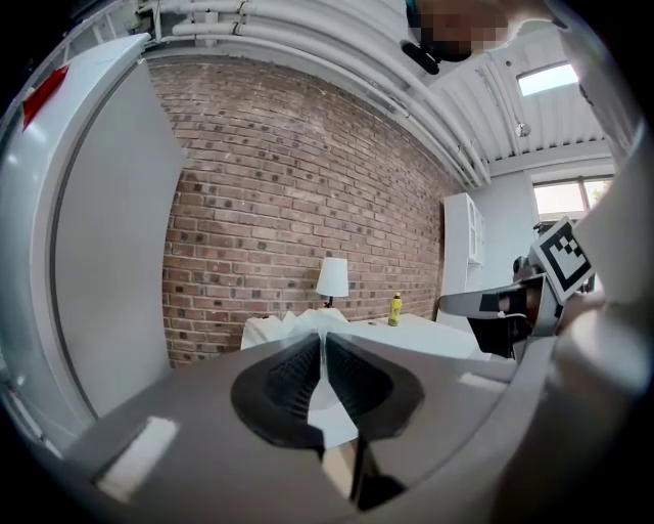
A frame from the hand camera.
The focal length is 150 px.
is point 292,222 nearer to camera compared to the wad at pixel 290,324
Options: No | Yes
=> No
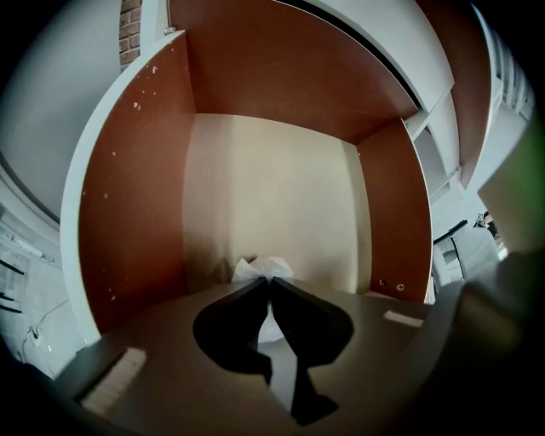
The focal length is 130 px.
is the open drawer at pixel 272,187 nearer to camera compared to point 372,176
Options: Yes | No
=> Yes
